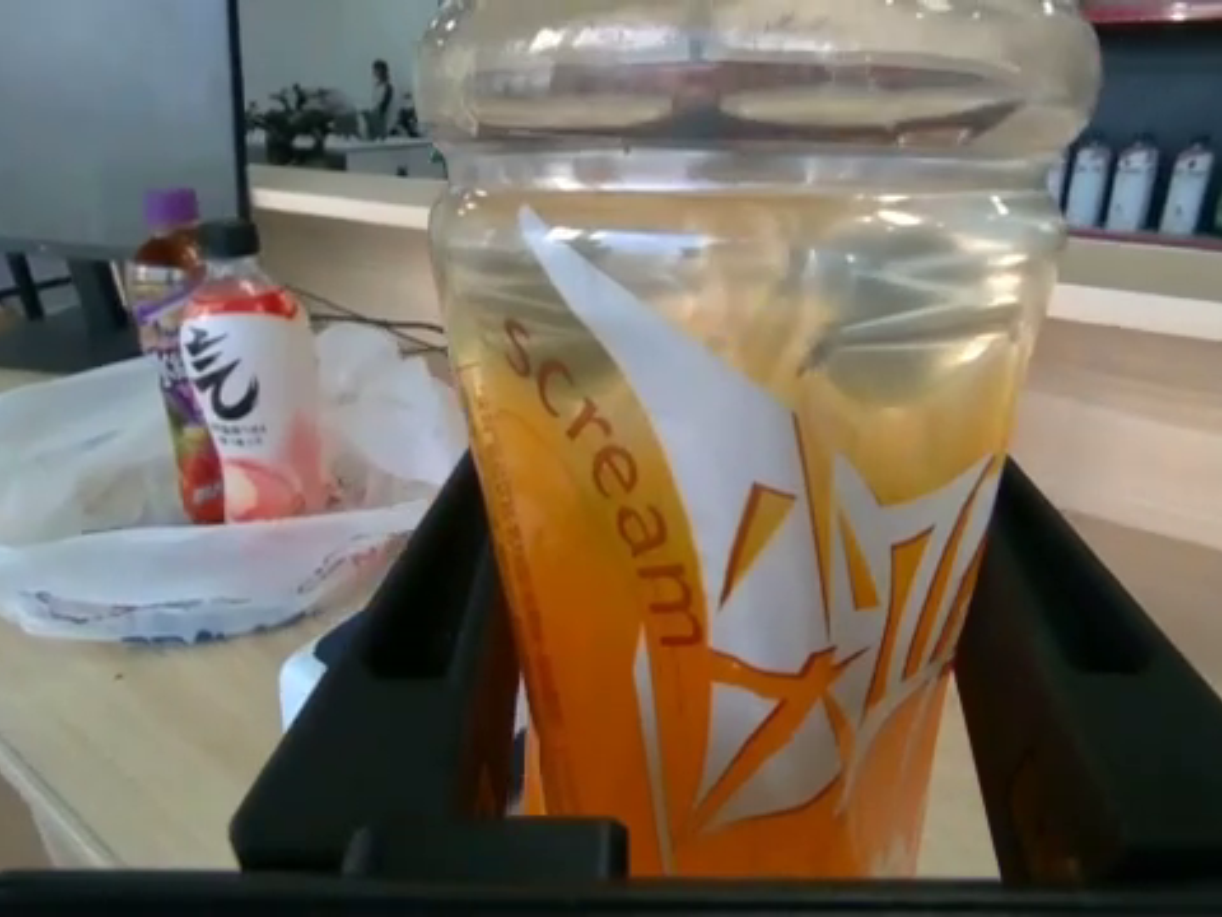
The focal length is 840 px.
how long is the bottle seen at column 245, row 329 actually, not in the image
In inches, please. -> 6.4 inches
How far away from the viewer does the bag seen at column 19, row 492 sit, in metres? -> 0.540 metres
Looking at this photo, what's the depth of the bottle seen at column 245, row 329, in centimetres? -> 43.0 centimetres
